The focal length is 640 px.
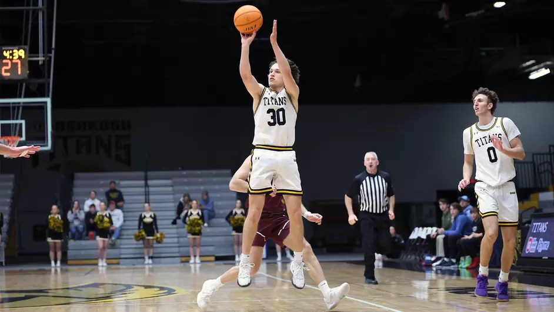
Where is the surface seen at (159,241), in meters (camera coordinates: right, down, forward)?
(-3.32, 2.40, 18.00)

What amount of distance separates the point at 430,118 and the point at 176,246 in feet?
39.6

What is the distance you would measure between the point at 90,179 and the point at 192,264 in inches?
337

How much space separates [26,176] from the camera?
81.6 ft

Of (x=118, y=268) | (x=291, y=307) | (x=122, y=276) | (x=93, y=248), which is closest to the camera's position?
(x=291, y=307)

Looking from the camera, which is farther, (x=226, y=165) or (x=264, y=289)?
(x=226, y=165)

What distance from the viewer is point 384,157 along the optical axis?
84.8 feet

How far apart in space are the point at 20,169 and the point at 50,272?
971 centimetres

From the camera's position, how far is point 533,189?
21.3m

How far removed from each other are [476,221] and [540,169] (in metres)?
12.5

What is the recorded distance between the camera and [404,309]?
18.7ft

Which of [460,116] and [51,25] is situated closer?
[51,25]

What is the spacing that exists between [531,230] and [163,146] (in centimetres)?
1780

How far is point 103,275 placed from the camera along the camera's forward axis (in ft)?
40.0

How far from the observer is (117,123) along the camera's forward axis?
25.6 meters

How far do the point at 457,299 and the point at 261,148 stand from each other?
107 inches

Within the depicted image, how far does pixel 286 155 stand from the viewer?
5289 mm

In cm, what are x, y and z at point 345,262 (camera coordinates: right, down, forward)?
(163, 254, 1520)

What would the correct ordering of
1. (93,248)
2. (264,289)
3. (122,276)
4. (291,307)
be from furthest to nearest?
1. (93,248)
2. (122,276)
3. (264,289)
4. (291,307)

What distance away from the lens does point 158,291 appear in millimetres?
8289

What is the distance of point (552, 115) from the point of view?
25922 mm

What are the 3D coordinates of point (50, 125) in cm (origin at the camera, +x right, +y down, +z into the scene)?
(-501, -68, 1411)

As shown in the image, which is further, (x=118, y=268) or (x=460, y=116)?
(x=460, y=116)
